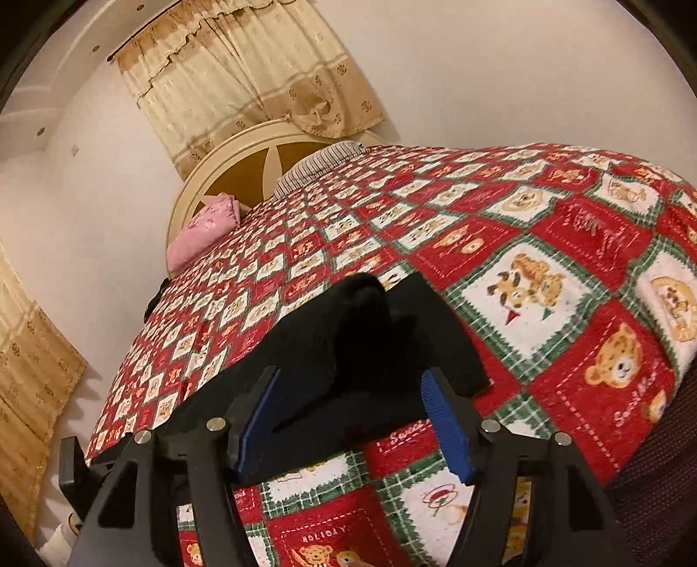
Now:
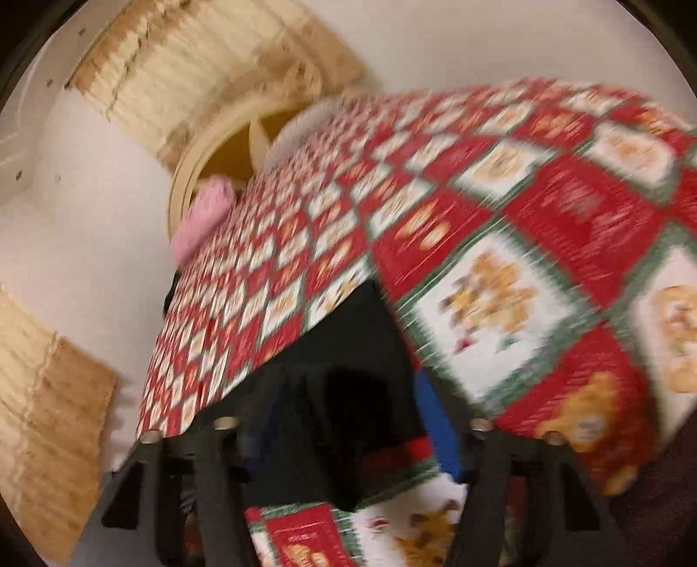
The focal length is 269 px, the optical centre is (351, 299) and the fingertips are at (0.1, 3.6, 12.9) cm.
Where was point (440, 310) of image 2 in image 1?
[488, 294]
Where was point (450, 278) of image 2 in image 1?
[492, 273]
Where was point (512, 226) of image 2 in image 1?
[539, 238]
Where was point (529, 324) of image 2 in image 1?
[563, 300]
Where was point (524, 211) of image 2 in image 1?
[548, 229]
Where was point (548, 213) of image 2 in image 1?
[567, 230]
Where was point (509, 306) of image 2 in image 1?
[545, 289]
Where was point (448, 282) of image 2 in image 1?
[491, 275]
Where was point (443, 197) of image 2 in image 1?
[474, 222]
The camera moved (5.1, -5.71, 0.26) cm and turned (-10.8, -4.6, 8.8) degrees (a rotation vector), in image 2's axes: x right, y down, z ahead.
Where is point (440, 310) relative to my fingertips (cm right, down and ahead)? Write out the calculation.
Match in image 1: (488, 294)
Lens distortion: small
Corrected for the turn = (488, 294) rotated by (10.8, 4.6, -8.8) degrees = (514, 217)
Disparity in y = 217 - 310 = -93 px
Pixels from centre = 217 - 299 = -82 px
Depth = (focal length * move down - pixels from centre * move ahead) / disparity = (269 * (-5.71) - (-82) * 0.26) / (-93) = (-1535.99 - (-21.32)) / (-93) = -1514.67 / (-93) = 16.3 cm
Right of the camera ~ 5.6 cm
Down from the camera ~ 0.7 cm
Offset = (right, down, depth) - fingertips = (5.6, 0.7, 16.3) - (0.1, 3.6, 12.9) = (5.5, -2.9, 3.4) cm
Between the fingers? no
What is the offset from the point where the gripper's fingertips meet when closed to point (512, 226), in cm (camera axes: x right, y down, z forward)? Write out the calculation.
Match in image 1: (539, 238)
Lens distortion: too large to triangulate
Depth ~ 14.7 cm
Right of the camera ~ 10.3 cm
Down from the camera ~ -4.7 cm
Offset = (right, down, depth) - fingertips = (10.3, -4.7, 14.7) - (0.1, 3.6, 12.9) = (10.2, -8.3, 1.8) cm
Between the fingers? no
